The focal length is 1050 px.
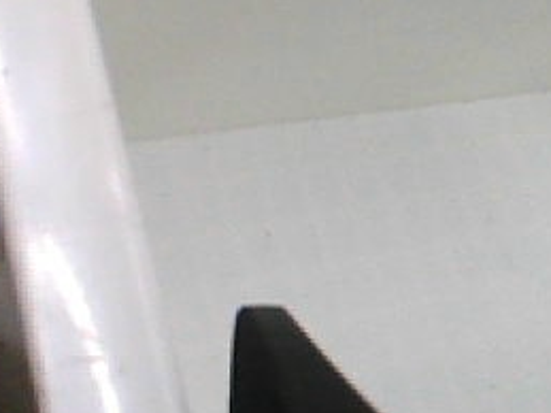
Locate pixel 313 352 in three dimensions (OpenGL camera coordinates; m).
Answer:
(0.004, -0.014, -0.108)

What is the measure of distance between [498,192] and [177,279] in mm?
151

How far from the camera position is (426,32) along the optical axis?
364 mm

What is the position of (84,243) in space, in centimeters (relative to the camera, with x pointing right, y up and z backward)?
(-1.9, -0.4, -10.3)

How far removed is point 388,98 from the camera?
405 mm

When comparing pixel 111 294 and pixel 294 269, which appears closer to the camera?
pixel 111 294

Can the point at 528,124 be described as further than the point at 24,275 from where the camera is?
Yes

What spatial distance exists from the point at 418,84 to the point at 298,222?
0.072 m

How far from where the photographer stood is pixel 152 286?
0.105 m

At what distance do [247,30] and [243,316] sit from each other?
0.208m

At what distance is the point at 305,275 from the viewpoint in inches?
14.67

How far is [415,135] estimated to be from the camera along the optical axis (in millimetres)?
419

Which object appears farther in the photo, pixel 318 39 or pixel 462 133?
pixel 462 133

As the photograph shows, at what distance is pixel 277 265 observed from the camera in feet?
1.208

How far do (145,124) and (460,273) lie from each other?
5.47 inches

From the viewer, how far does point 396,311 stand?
0.389 m

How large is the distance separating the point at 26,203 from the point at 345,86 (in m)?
0.286

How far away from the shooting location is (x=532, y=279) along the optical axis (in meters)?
0.428

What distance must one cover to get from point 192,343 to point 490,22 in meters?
0.148

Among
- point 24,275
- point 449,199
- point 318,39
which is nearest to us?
point 24,275

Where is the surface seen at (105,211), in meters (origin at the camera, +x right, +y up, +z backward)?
(-0.017, -0.001, -0.106)

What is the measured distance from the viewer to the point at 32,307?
0.100 meters

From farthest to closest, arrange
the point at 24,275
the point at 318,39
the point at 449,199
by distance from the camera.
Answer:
the point at 449,199 → the point at 318,39 → the point at 24,275
